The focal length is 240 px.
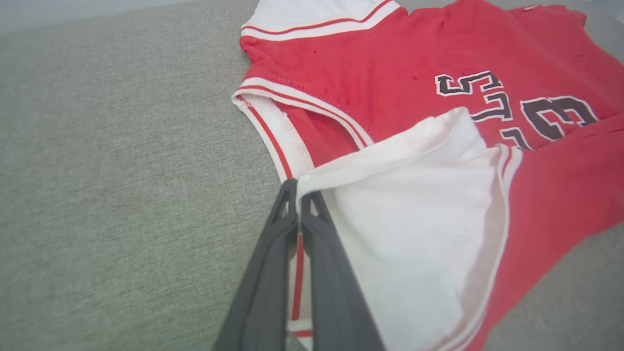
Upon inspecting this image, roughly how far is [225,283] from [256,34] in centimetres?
19.2

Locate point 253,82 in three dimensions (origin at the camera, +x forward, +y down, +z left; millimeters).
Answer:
(172, -61, 42)

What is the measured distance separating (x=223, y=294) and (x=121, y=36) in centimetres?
24.9

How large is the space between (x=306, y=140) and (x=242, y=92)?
60 millimetres

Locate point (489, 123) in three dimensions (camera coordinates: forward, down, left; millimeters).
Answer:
(183, -33, -138)

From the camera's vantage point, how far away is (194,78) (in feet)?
0.611

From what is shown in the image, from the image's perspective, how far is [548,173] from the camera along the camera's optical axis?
0.158 metres

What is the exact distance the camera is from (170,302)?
0.113m

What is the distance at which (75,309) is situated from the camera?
107 mm

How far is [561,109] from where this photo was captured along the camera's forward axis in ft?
0.656

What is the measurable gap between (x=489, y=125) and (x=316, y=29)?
0.542 feet

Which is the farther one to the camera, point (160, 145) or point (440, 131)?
point (160, 145)

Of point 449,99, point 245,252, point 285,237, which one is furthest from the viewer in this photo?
point 449,99

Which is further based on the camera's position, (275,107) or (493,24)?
(493,24)

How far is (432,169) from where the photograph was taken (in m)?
0.136

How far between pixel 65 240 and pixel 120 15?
0.782 feet

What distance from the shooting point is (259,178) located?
14.7cm

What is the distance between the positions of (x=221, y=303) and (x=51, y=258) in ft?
0.309

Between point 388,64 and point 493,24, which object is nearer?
point 388,64

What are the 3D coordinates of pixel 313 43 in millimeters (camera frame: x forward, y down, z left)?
(207, -107, -1)

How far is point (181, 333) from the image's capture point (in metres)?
0.108

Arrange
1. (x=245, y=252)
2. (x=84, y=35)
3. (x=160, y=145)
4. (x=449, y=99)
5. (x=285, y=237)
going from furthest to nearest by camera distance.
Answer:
(x=84, y=35)
(x=449, y=99)
(x=160, y=145)
(x=245, y=252)
(x=285, y=237)

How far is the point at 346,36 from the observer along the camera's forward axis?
216mm
